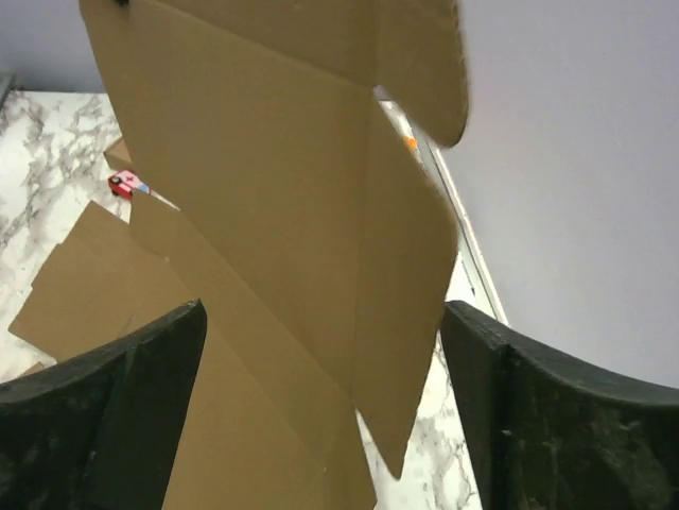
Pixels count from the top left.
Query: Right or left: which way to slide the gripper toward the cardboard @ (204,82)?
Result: left
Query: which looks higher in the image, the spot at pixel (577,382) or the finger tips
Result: the finger tips
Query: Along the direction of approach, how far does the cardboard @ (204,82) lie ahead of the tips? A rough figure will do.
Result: 14 centimeters
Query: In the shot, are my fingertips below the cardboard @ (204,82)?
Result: yes
